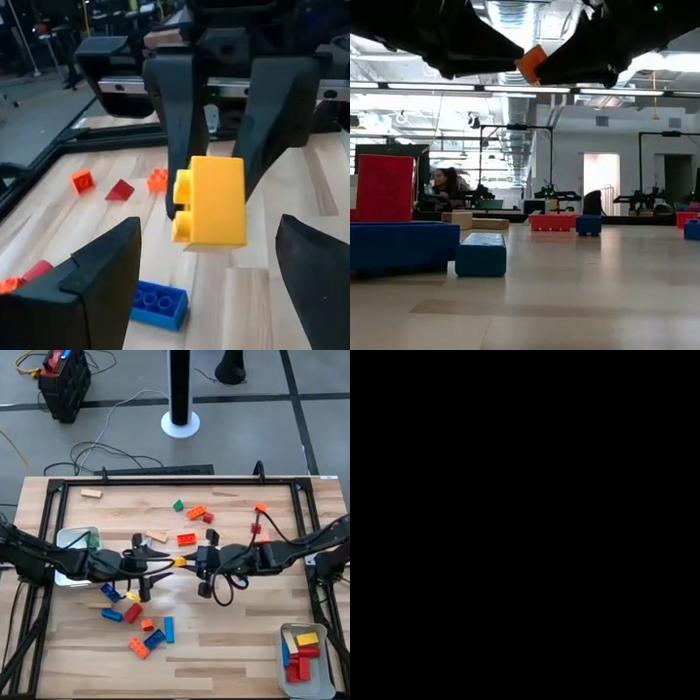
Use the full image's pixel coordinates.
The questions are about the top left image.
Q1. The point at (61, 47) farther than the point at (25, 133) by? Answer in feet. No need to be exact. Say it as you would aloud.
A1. five feet

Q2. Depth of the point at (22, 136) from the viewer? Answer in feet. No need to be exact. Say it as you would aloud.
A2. eleven feet

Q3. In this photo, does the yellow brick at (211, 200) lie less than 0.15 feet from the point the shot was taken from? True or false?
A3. false

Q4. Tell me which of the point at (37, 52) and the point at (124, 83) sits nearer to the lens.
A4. the point at (124, 83)

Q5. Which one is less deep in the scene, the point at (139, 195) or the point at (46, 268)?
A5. the point at (46, 268)

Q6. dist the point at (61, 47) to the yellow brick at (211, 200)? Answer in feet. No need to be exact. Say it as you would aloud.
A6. eighteen feet

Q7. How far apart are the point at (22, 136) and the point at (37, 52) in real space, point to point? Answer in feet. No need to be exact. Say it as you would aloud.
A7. eight feet

